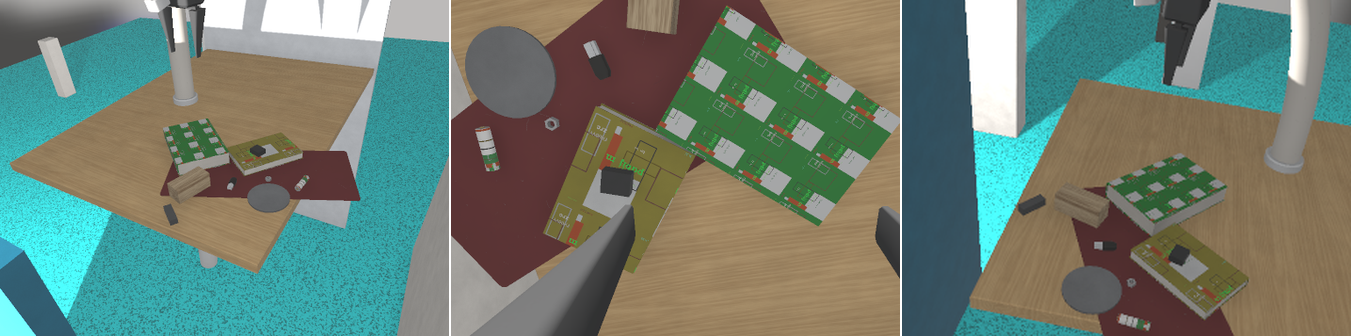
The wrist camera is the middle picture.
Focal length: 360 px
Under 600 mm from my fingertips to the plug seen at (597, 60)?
yes

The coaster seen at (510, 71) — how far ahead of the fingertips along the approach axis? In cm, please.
about 28.6 cm

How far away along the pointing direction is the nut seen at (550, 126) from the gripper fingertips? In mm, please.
about 285 mm

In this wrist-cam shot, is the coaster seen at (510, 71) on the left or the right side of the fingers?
left

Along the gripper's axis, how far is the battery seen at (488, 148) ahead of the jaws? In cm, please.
about 27.6 cm

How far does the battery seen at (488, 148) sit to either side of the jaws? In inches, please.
left by 10.9 in

